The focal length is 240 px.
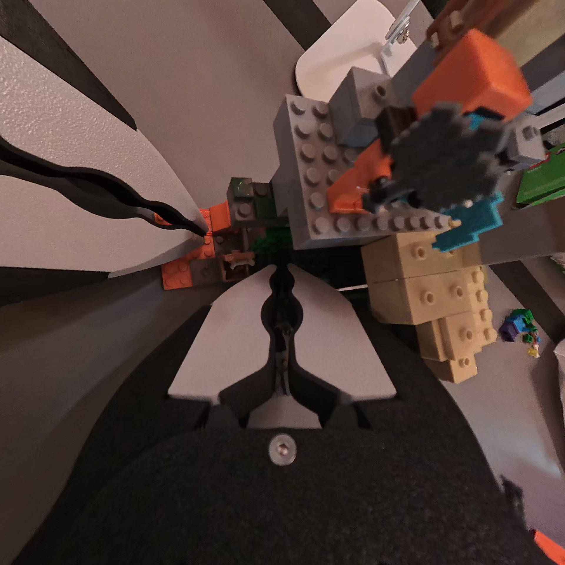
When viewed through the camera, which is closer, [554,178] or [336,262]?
[336,262]

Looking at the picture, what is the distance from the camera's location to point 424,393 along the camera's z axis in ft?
0.21

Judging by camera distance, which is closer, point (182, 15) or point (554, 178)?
point (182, 15)

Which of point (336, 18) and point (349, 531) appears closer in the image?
point (349, 531)

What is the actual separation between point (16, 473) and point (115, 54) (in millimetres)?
235

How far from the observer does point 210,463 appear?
47 millimetres

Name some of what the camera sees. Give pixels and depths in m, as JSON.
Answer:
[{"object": "brown chest", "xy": [237, 266], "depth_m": 0.140}]

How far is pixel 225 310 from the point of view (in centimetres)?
9.3

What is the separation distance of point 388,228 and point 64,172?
0.361ft

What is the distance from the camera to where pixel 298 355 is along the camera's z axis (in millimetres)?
75

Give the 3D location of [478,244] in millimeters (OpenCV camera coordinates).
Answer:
(74, -14, 89)

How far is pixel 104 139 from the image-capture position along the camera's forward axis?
8.4cm

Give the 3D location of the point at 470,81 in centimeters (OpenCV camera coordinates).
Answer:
(3.2, -3.4, 4.0)

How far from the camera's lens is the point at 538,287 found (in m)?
0.30

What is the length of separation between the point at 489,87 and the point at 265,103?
18.7 centimetres

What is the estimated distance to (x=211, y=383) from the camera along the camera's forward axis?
2.62 inches

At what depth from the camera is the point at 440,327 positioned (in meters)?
0.09

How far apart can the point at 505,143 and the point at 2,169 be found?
21.9 cm
